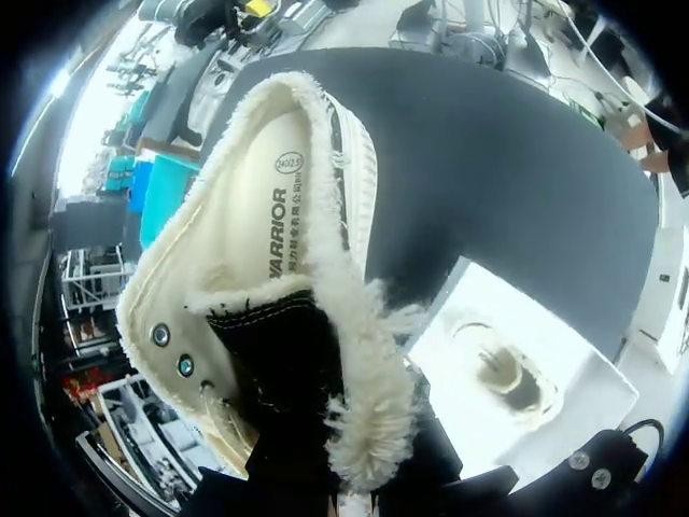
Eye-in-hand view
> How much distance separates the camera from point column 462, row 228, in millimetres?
Estimated at 295 millimetres.
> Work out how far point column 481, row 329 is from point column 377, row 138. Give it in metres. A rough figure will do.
Looks like 0.33 metres.
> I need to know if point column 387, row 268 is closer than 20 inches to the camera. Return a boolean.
True
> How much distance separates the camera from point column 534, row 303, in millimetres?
I'd say 253 millimetres.
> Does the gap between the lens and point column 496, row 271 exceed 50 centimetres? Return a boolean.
False
